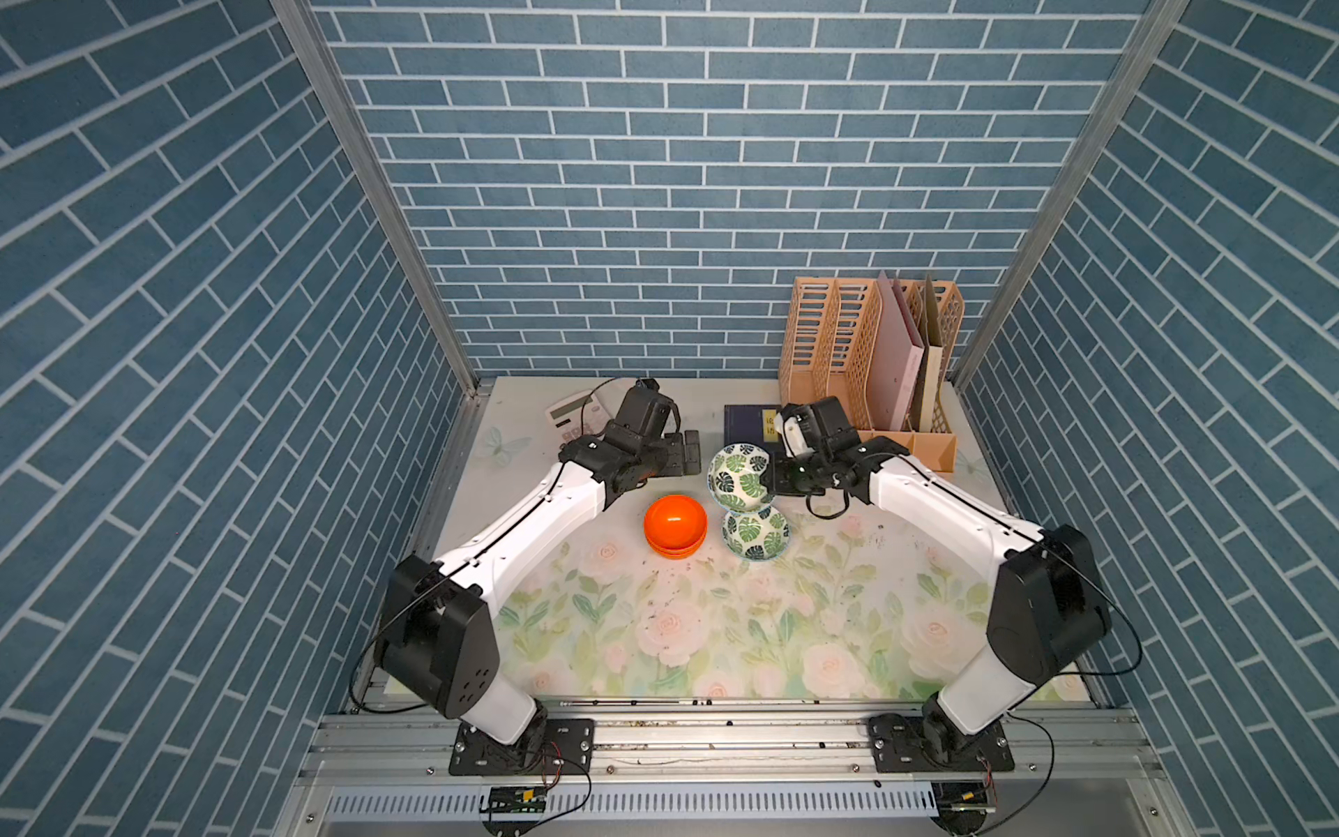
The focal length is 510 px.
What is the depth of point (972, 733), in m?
0.63
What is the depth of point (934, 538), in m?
0.56
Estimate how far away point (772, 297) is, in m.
1.08
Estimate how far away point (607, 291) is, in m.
1.07
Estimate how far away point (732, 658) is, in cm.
83.9
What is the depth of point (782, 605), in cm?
89.3
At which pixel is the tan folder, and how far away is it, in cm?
(930, 388), 94.8 cm
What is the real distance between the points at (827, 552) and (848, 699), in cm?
24.7
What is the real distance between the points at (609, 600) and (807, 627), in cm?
34.3
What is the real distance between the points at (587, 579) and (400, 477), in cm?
41.7
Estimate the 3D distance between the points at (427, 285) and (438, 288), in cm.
3.2
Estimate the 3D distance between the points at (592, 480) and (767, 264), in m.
0.66
